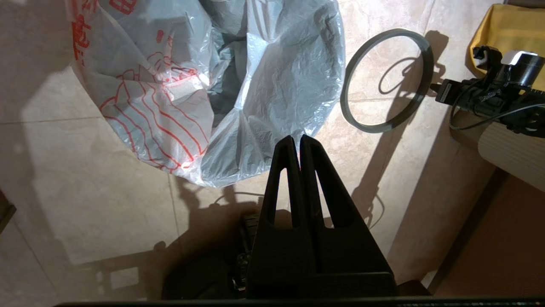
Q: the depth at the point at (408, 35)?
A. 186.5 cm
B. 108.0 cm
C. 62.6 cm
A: C
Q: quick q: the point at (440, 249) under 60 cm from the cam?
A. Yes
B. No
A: B
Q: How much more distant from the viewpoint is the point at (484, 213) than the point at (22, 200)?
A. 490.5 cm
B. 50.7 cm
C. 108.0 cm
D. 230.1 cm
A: B
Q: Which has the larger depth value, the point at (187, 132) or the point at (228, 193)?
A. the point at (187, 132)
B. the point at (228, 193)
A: B
